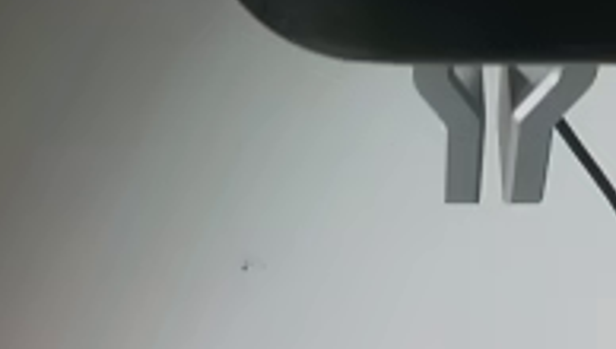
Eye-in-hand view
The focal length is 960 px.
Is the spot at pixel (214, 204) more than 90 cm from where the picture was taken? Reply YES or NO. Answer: YES
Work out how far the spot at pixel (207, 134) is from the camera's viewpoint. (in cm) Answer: It's 162 cm away.
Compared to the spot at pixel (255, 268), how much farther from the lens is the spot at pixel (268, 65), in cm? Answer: 24 cm, approximately.
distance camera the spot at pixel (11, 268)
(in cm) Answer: Roughly 170 cm.
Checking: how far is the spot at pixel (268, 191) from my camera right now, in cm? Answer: I'd estimate 146 cm.
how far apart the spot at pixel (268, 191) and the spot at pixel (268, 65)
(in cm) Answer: approx 27 cm
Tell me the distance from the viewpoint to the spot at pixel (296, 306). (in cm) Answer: I'd estimate 131 cm.
